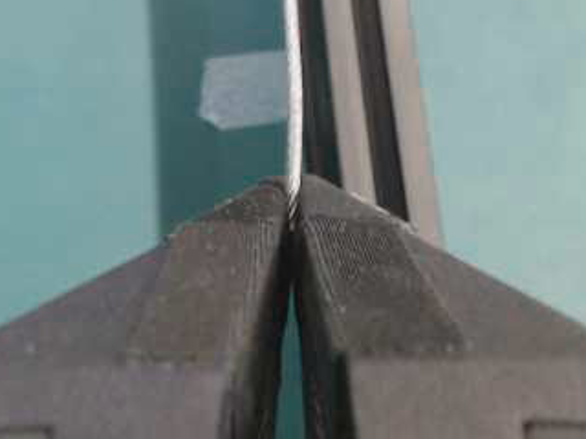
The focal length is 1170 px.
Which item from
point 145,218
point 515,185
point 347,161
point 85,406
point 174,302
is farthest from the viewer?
point 515,185

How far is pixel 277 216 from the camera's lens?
132mm

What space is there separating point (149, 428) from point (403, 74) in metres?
0.166

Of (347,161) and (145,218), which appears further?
(145,218)

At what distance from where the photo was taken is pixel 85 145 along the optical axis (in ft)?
0.810

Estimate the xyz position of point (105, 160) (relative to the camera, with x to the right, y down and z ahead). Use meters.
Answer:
(-0.040, -0.013, 0.247)

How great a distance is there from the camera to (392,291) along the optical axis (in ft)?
0.350

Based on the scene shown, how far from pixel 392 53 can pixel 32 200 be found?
3.14 inches

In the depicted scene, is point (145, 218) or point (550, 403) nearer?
point (550, 403)

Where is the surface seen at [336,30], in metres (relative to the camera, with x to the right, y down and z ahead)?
(0.009, -0.038, 0.233)

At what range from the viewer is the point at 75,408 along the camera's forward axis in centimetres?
8.0

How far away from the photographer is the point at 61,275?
23.6 cm

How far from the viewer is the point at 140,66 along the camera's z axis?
0.845ft

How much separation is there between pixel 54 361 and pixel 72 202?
0.156m

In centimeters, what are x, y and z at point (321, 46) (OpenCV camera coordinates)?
(0.6, -3.5, 23.6)

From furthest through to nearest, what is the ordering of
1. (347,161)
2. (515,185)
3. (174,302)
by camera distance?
(515,185)
(347,161)
(174,302)

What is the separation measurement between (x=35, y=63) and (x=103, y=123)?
2.0cm

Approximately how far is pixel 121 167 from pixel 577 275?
4.23 inches

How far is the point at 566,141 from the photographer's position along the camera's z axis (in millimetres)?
284

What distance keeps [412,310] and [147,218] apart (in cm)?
14.9

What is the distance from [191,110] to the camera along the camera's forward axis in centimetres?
25.7

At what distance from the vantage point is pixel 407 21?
24.1 cm

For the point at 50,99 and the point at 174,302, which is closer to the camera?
the point at 174,302
